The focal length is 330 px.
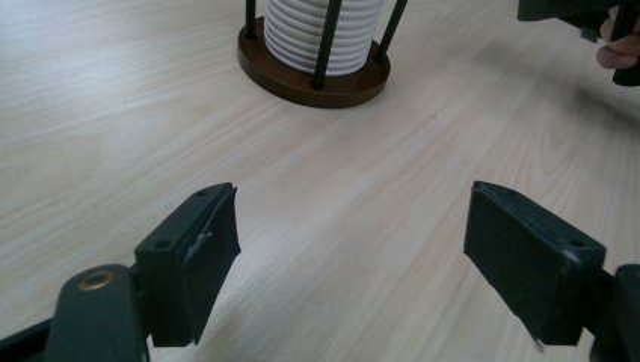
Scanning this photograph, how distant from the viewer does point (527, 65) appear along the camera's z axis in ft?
1.065

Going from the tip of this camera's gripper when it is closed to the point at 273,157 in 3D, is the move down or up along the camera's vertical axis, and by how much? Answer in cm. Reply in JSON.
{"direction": "up", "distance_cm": 2.0}

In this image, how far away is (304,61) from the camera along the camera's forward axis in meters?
0.200

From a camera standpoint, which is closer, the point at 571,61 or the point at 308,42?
the point at 308,42

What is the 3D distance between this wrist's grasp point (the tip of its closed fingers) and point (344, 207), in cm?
4.7

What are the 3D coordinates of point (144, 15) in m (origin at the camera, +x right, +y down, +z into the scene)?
(-0.123, -0.116, 0.227)

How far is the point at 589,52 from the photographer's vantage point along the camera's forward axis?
398 mm

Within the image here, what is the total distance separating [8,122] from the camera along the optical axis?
0.487 feet

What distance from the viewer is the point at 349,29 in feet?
0.617

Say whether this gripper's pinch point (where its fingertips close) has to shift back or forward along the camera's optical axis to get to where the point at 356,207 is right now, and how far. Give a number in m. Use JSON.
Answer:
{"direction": "forward", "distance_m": 0.049}

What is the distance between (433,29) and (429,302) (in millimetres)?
289

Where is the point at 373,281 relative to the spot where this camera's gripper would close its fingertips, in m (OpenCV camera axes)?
(0.013, 0.035, 0.025)

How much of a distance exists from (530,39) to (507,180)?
0.892 feet

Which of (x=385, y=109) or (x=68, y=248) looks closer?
(x=68, y=248)

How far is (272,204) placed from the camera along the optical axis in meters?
0.152

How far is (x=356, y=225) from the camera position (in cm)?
15.5

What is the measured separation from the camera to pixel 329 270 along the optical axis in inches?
5.42

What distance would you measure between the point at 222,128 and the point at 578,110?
0.304m

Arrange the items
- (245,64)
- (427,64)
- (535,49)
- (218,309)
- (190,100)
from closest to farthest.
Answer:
(218,309), (190,100), (245,64), (427,64), (535,49)

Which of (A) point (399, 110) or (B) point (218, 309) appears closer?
(B) point (218, 309)

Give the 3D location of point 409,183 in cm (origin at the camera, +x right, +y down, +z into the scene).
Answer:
(4.9, 0.1, 18.1)

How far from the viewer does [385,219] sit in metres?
0.161

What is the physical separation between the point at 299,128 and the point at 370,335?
0.114 meters

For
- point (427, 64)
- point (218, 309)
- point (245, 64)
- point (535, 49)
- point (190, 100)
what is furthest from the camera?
point (535, 49)

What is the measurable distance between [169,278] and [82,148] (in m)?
0.122

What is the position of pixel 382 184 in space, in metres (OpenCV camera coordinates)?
(0.033, 0.002, 0.175)

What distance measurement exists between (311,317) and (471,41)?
0.325m
